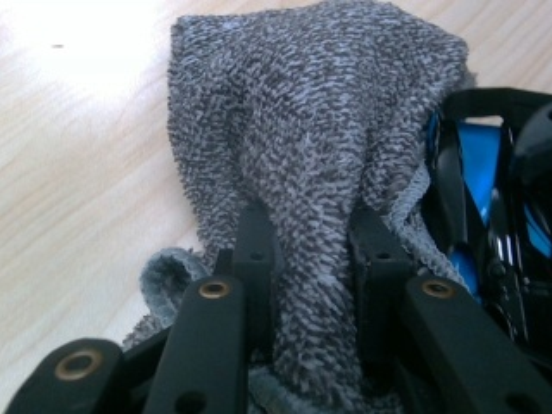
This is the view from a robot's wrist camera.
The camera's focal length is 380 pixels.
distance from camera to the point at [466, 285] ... 8.4 centimeters
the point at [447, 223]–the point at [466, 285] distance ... 1.5 centimeters
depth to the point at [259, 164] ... 9.4 centimeters
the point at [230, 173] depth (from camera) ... 10.3 centimeters
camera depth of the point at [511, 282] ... 8.3 centimeters
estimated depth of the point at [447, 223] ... 9.0 centimeters
